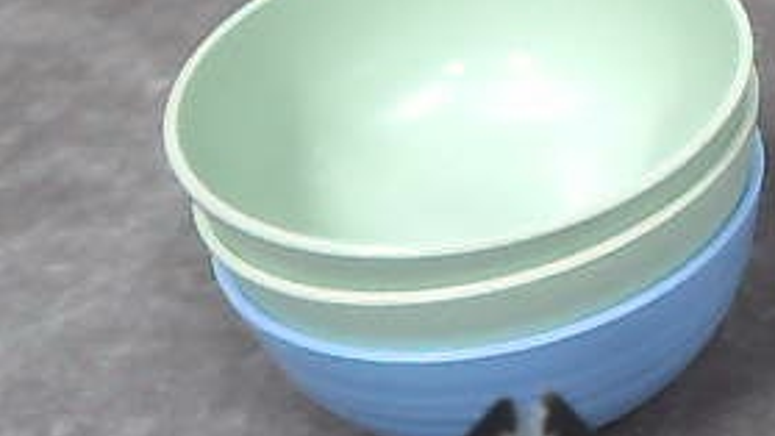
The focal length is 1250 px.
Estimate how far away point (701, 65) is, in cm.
31.3
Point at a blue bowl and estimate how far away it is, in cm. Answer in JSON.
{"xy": [609, 359], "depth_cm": 26.4}
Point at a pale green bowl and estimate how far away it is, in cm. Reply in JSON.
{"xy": [537, 301], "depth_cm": 25.0}
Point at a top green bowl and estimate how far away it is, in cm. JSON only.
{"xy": [448, 106], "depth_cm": 37.2}
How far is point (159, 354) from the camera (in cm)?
36.1
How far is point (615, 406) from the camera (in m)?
0.277
